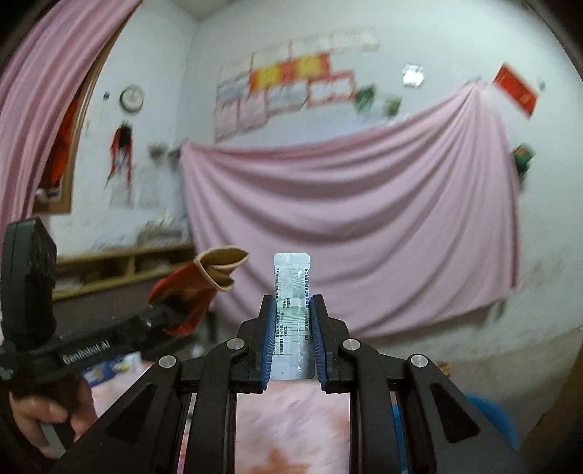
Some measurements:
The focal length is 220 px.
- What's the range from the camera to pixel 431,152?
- 32.3 in
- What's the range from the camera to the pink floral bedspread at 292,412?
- 10.6 in
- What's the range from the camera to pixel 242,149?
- 45.4 in
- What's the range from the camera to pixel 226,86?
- 49.2 in
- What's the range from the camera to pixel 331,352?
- 3.0 in
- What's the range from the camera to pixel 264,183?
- 44.3 in
